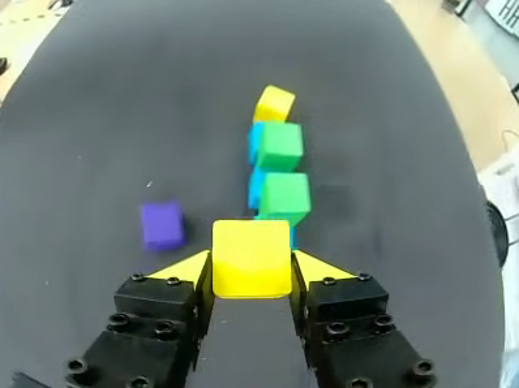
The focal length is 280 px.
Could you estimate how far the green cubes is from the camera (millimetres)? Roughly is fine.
190 millimetres

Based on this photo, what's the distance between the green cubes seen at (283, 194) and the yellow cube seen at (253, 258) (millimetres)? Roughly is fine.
98 millimetres

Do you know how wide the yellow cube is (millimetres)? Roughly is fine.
28 millimetres

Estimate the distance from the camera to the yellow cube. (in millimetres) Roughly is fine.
94 millimetres

